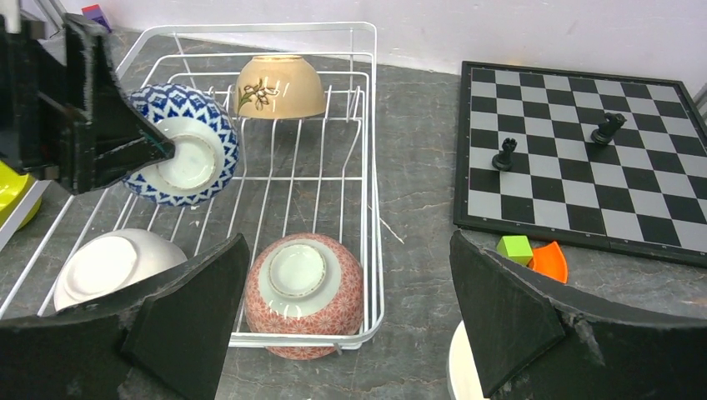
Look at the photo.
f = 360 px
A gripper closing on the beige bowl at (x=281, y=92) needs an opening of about 10 centimetres.
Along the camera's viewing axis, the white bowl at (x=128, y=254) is 31 centimetres out.
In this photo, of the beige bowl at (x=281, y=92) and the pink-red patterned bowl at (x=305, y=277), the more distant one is the beige bowl.
